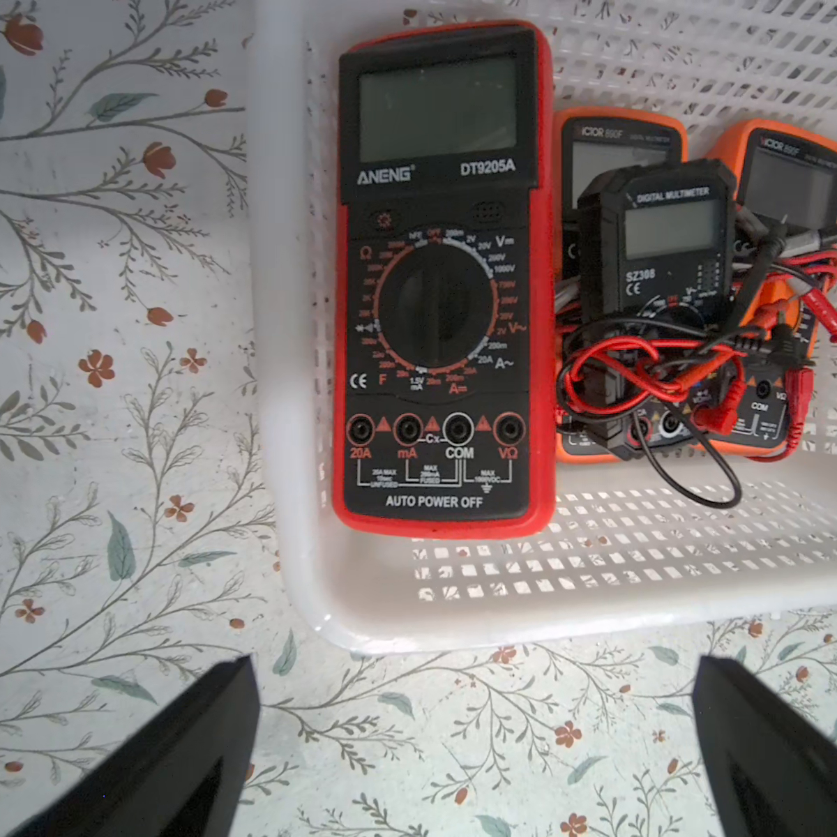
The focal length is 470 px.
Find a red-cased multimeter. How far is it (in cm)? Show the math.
Location: (443, 323)
Endpoints: (337, 279), (552, 279)
Apparent size = 552 - 337 = 215 px
Actual size ~ 8.2 cm
Distance = focal length * actual size / apparent size = 470 * 8.2 / 215 = 17.9 cm
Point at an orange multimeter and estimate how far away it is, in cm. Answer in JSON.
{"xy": [602, 137], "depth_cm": 23.7}
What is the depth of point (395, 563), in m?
0.208
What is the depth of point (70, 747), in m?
0.254
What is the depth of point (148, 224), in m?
0.242
